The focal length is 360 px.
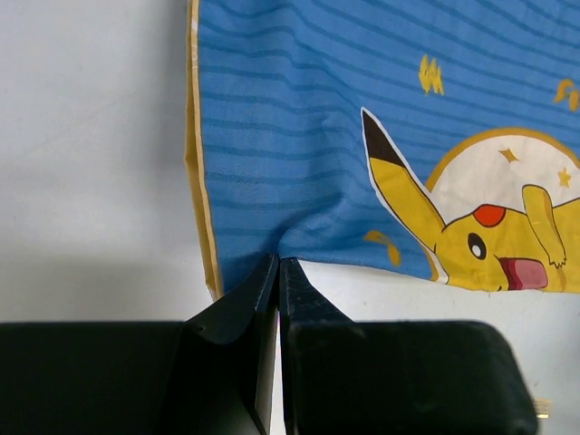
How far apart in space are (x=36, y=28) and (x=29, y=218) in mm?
89

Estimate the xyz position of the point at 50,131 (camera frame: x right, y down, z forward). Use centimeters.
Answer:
(-11.8, -4.4, 17.1)

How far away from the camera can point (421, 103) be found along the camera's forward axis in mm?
233

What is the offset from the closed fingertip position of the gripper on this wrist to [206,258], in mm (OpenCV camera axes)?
(-33, 0, 8)

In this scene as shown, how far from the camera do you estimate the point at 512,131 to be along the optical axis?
0.267 meters

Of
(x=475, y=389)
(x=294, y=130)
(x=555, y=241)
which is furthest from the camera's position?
(x=555, y=241)

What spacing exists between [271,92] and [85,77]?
9.0cm

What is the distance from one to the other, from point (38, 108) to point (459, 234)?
25.7 centimetres

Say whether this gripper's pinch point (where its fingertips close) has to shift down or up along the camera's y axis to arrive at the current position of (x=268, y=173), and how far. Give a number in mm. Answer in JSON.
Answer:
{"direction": "up", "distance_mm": 41}

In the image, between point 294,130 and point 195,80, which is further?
point 294,130

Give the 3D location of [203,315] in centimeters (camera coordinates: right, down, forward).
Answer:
(-2.1, 2.2, 8.4)

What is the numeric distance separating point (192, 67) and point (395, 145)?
0.429 ft

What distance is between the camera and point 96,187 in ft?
0.601

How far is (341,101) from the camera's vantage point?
8.04 inches

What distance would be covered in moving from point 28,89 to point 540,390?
0.487 meters

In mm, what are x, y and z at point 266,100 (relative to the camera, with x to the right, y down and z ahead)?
(-13, -62, 180)

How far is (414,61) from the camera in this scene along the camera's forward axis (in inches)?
8.82

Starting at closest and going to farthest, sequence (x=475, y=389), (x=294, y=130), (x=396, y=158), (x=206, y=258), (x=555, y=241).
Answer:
(x=475, y=389) < (x=206, y=258) < (x=294, y=130) < (x=396, y=158) < (x=555, y=241)

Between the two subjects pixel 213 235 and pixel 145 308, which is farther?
pixel 145 308

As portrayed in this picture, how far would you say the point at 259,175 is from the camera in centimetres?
17.5

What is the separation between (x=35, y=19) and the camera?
15.9 cm

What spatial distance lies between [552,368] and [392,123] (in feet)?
1.050

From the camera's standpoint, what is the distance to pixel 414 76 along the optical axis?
0.742 feet

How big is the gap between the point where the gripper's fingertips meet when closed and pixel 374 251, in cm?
6.5

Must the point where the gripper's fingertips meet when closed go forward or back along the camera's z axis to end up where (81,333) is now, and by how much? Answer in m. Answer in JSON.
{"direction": "back", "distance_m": 0.116}

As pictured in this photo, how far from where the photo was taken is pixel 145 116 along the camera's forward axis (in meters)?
0.182

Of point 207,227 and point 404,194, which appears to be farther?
point 404,194
